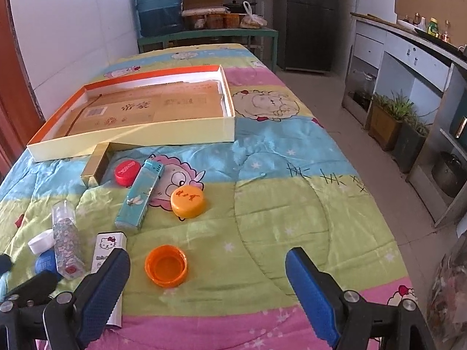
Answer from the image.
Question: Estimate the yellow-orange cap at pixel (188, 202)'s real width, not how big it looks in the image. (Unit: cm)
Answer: 3.0 cm

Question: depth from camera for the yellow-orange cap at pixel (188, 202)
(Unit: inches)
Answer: 7.5 in

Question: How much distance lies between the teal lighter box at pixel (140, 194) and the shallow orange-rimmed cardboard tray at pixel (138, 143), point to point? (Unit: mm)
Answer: 88 mm

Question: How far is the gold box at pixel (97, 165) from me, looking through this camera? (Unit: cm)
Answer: 22.7 cm

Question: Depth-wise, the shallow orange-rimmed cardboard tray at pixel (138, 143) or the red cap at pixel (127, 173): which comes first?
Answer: The red cap

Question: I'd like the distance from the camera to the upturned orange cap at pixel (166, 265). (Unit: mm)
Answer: 160 mm

